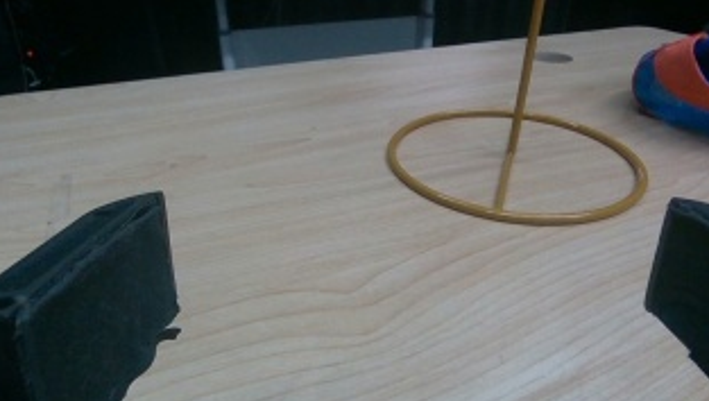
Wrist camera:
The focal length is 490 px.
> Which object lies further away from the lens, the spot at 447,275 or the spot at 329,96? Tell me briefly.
The spot at 329,96.
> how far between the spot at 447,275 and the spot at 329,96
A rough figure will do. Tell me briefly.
Approximately 25 cm.
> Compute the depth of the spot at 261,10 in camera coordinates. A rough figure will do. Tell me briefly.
It's roughly 170 cm from the lens.
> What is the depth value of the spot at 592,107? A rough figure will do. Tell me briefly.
40 cm, roughly.
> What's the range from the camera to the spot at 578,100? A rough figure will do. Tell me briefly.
Maybe 42 cm.
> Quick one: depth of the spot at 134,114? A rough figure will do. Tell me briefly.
Looks like 40 cm.
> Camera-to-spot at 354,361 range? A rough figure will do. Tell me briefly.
18 cm, roughly.
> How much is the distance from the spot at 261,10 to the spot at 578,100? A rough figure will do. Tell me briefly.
Somewhere around 149 cm.
